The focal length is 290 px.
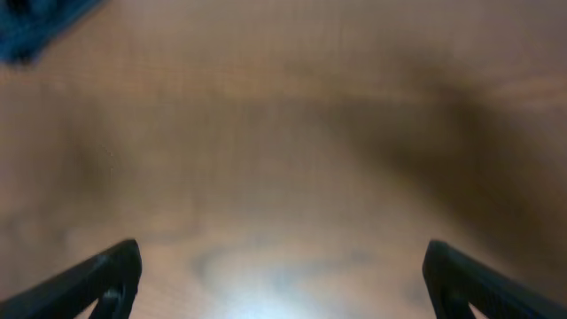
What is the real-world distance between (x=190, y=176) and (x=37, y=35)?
0.389 metres

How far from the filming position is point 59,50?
1.606ft

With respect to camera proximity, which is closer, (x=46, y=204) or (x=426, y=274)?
(x=426, y=274)

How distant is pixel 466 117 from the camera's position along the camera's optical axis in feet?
1.078

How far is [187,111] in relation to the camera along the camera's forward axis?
0.404 metres

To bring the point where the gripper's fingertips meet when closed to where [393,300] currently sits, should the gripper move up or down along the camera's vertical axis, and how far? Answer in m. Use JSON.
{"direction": "down", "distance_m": 0.110}

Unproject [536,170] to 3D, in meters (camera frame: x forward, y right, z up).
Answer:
(0.299, 0.269, -0.013)

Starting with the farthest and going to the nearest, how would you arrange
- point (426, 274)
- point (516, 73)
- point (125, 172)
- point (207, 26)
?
point (207, 26) → point (125, 172) → point (516, 73) → point (426, 274)

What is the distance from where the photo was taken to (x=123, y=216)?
1.231 feet

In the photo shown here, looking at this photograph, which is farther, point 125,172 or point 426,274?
point 125,172

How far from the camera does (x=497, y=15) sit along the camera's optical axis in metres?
0.358

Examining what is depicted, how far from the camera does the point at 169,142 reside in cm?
39.5

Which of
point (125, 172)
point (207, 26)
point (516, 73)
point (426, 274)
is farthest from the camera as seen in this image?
point (207, 26)

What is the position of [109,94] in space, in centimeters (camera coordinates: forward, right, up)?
(44.0, -26.4, 9.8)

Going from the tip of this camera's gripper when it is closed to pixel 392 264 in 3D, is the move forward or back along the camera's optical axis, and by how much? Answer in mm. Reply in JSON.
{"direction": "forward", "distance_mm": 205}

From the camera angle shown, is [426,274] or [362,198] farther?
[362,198]

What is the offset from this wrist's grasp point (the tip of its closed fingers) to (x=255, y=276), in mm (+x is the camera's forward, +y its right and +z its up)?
(228, -28, -98)

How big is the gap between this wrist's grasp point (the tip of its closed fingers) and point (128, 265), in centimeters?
4.8

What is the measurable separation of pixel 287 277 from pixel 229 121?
208 millimetres

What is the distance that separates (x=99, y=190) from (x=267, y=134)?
246mm

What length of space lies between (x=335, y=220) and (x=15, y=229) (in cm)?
44.3

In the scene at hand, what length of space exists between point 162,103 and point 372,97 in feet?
0.958

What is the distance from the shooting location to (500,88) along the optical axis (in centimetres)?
33.1

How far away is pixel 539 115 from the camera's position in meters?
0.314

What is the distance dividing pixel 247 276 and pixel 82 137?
12.71 inches

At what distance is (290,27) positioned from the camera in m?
0.412

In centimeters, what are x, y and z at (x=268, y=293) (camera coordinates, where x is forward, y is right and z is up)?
(31.4, -1.3, -14.9)
